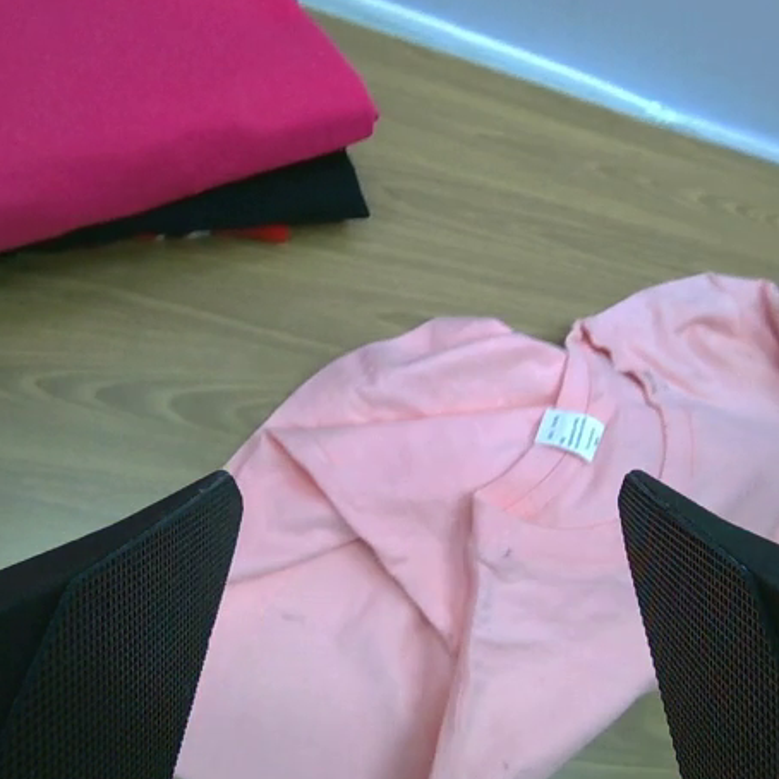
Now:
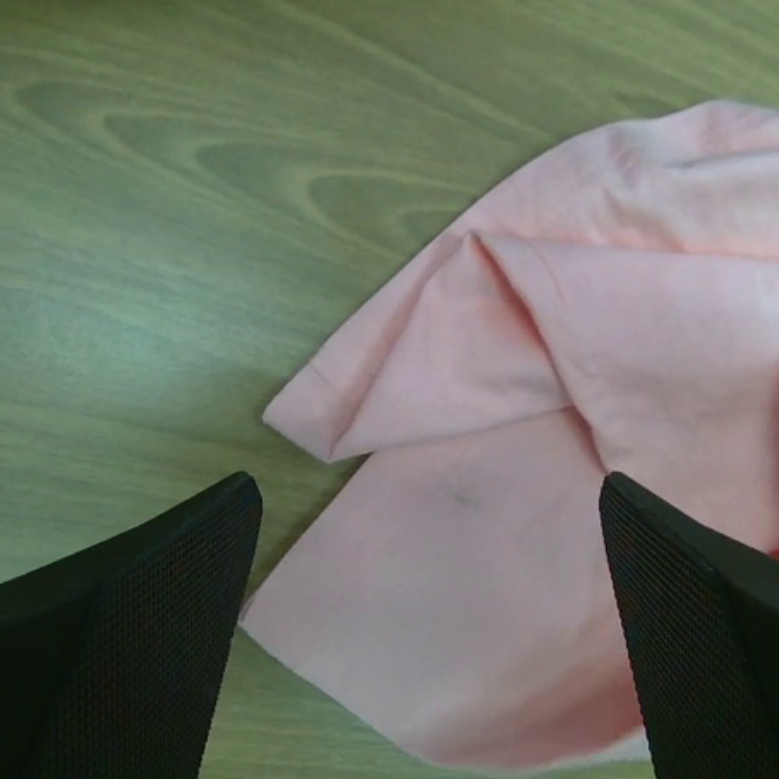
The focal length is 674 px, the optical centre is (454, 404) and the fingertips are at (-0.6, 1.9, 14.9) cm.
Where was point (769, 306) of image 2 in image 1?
[487, 441]
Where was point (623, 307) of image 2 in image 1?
[377, 460]
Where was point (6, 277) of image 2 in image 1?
out of view
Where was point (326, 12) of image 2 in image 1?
[176, 299]
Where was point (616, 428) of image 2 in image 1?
[390, 543]
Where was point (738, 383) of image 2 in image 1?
[473, 497]
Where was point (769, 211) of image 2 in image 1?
[478, 380]
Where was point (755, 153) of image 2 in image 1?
[458, 346]
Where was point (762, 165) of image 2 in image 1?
[460, 353]
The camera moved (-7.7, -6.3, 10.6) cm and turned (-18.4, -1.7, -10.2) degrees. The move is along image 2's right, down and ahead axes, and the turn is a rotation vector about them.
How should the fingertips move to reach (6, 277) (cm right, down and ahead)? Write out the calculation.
Same point in image 1: out of view, so can't triangulate
Estimated depth ≈ 19.6 cm
Right of the camera ≈ -13.2 cm
Down from the camera ≈ -3.8 cm
Offset = (right, down, depth) - fingertips = (-13.2, -3.8, 19.6) - (-0.6, 1.9, 14.9) = (-12.6, -5.7, 4.7) cm
Would the fingertips close on that exact spot? no
